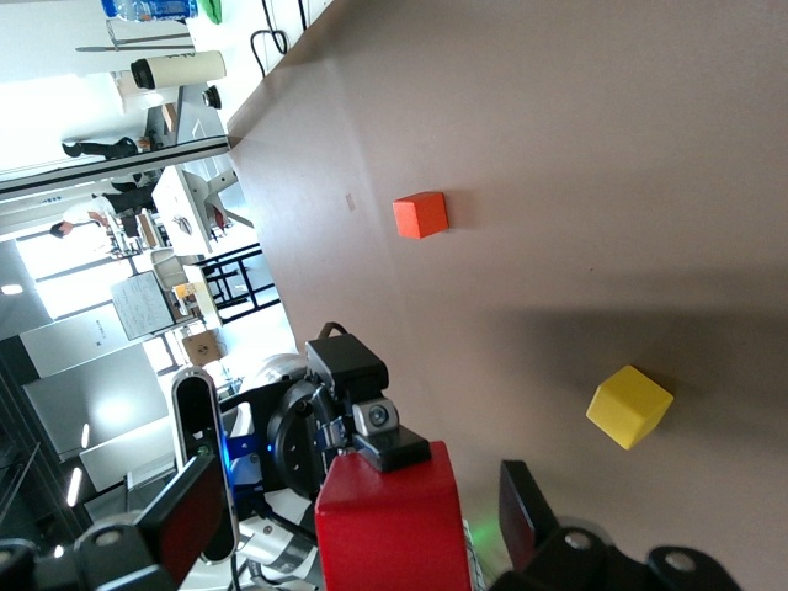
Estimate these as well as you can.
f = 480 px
Input: To switch this shot from landscape to portrait, suppose you rotate it a quarter turn to the right, clockwise. Would the yellow block @ (x=628, y=406) then sit below or above the red block @ (x=389, y=528)?
Output: below
Input: To push the yellow block @ (x=628, y=406) closer to the red block @ (x=389, y=528), which way in the camera image should the gripper shove it, left or right?
Output: left
